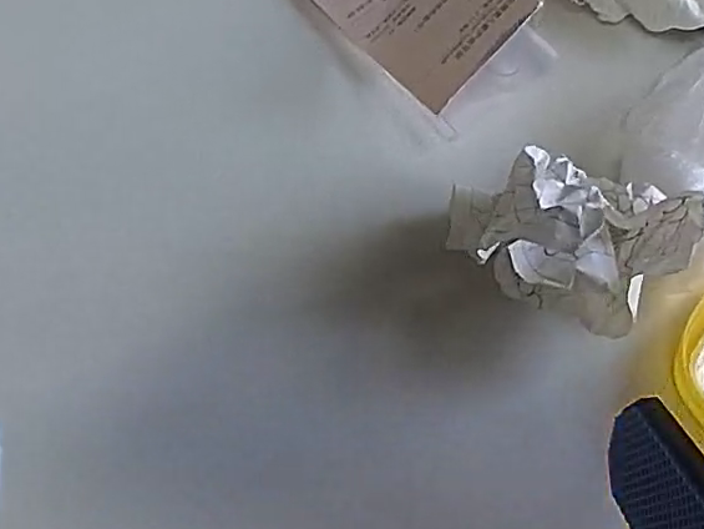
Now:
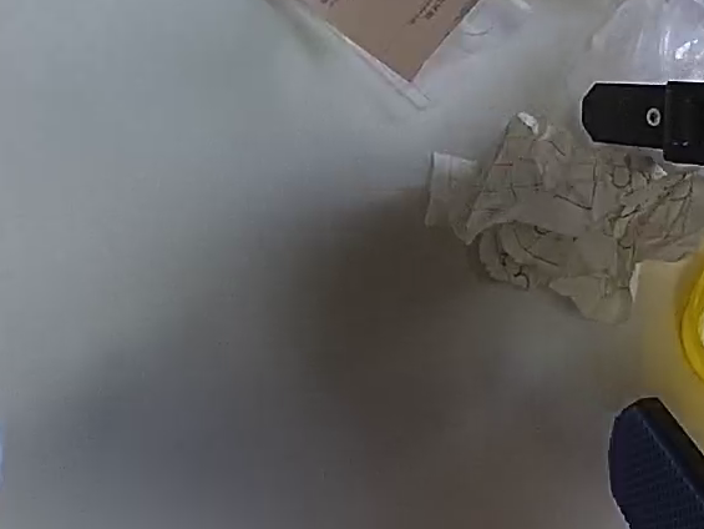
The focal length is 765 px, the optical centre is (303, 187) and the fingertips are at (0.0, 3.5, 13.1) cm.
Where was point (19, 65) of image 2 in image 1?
[86, 78]
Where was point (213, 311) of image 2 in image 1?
[242, 316]
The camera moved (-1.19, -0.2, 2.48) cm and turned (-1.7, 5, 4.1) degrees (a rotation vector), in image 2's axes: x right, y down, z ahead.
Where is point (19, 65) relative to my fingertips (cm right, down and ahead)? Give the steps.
Same point in image 1: (86, 78)
Lens distortion: too large to triangulate
Depth by eye ≈ 25.9 cm
Right of the camera ≈ -10.2 cm
Down from the camera ≈ -4.4 cm
Offset = (right, down, depth) - fingertips = (-10.2, -4.4, 25.9) - (0.0, 3.5, 13.1) = (-10.2, -7.9, 12.8) cm
Between the fingers? no
